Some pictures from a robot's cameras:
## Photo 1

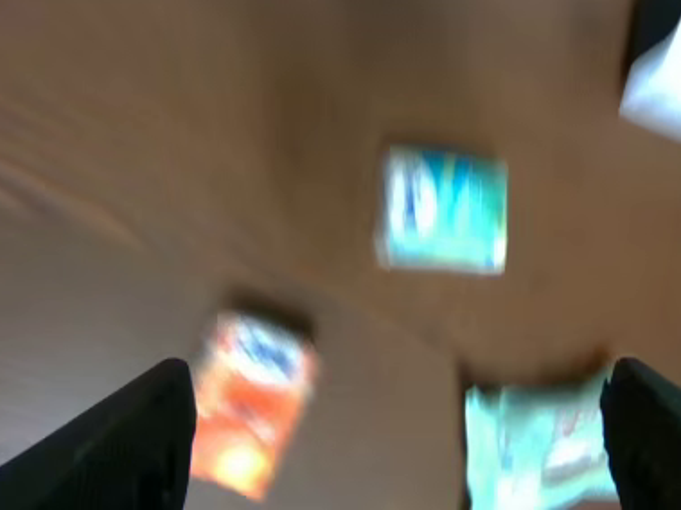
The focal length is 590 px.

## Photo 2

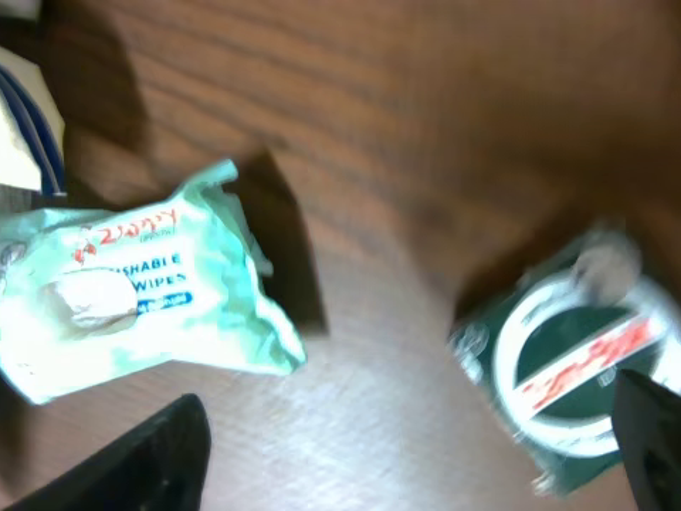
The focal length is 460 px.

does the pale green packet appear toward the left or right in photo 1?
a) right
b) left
a) right
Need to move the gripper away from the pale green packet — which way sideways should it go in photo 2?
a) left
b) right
b) right
